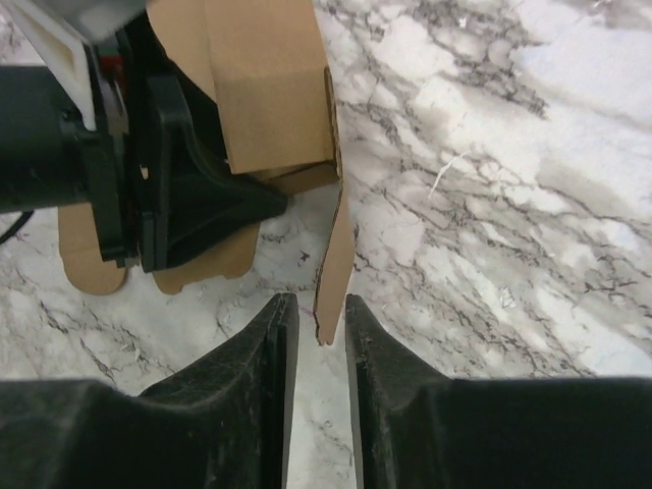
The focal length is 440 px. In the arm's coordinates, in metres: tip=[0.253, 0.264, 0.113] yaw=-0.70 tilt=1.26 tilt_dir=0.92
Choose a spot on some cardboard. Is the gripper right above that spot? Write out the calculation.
Cardboard: at (245, 46)
Going straight down, the gripper lands at: (351, 349)
Gap right in the image ≈ -0.035 m
Gap up in the image ≈ 0.116 m
Image right, in the arm's axes = (cos(yaw), sin(yaw)) = (cos(-0.70), sin(-0.70)) = (0.765, -0.644)
Image up, in the arm's axes = (-sin(yaw), cos(yaw)) = (0.644, 0.765)
Move = gap right * image right + gap up * image up = -0.035 * (0.765, -0.644) + 0.116 * (0.644, 0.765) = (0.048, 0.111) m
New position = tip + move = (0.253, 0.264) + (0.048, 0.111) = (0.301, 0.375) m
Distance to move = sqrt(0.048^2 + 0.111^2) = 0.121 m
Lined up (within 0.02 m)? 0.121 >= 0.02, so no
